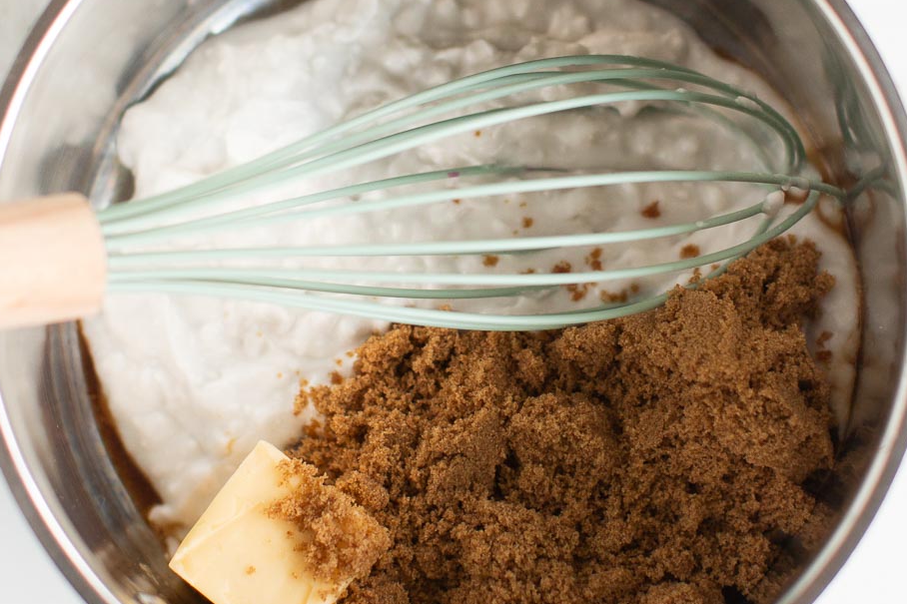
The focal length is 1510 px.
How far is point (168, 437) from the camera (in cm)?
35.3
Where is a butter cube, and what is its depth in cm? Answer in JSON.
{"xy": [279, 550], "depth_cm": 32.4}
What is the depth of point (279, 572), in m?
0.323
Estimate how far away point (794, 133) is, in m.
0.350
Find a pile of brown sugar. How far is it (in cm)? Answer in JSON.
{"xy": [573, 487], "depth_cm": 32.8}
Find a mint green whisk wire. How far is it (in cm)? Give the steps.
Position in the image: (412, 126)
Edges: (110, 250), (805, 153)
Size in pixels = sqrt((805 - 110)^2 + (250 - 153)^2) = 702 px
Physical size: about 15.2 cm
Depth = focal length * physical size / size in pixels = 1510 * 15.2 / 702 = 32.7 cm
